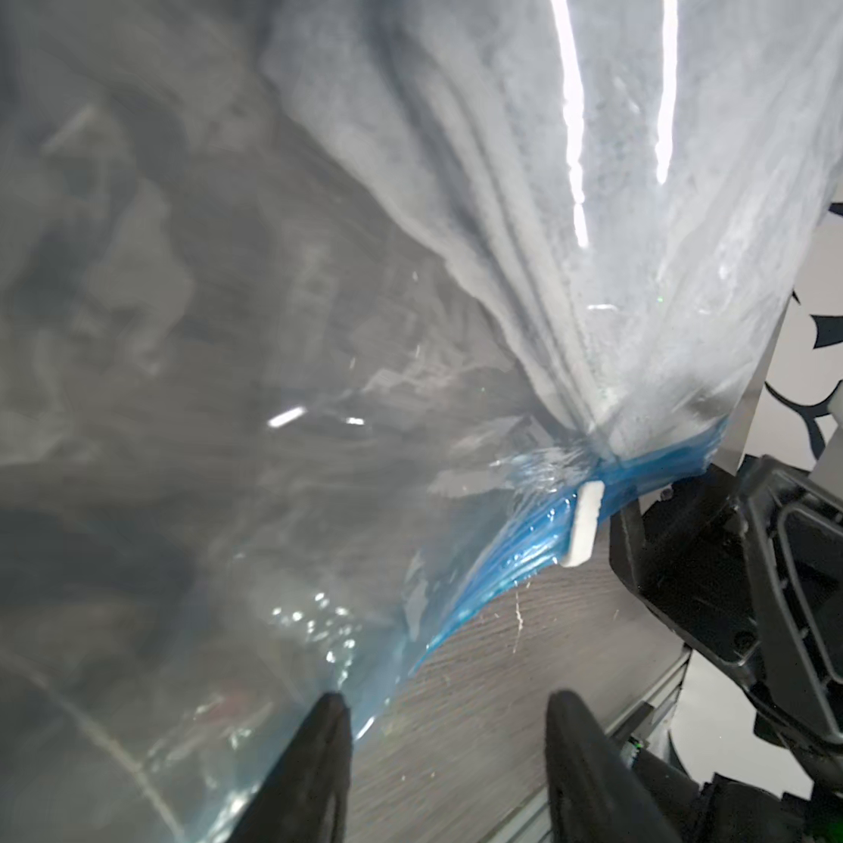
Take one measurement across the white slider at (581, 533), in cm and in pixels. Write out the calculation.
True size ≈ 3.0 cm
Opposite edges: (573, 567), (595, 482)
Size in the image = sqrt((595 - 573)^2 + (567 - 482)^2) = 88 px
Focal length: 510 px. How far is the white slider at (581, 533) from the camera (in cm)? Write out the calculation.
Distance = focal length * true size / size in the image = 510 * 3.0 / 88 = 17.4 cm
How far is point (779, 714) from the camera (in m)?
0.167
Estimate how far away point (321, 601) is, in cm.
12.3
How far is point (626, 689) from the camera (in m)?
0.436
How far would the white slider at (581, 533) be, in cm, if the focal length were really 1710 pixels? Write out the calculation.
Distance = focal length * true size / size in the image = 1710 * 3.0 / 88 = 58.3 cm
